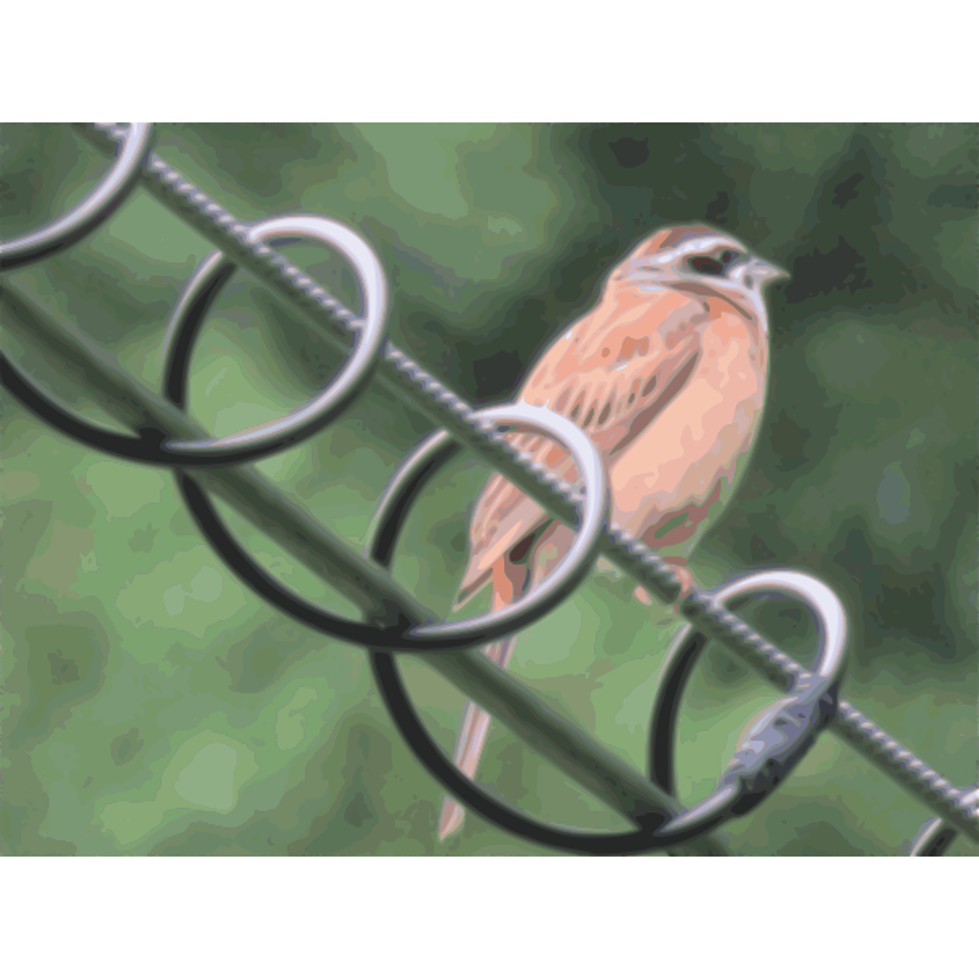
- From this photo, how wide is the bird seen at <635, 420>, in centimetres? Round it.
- 5 cm
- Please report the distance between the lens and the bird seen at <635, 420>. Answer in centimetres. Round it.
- 34 cm
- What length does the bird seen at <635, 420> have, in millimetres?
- 152 mm
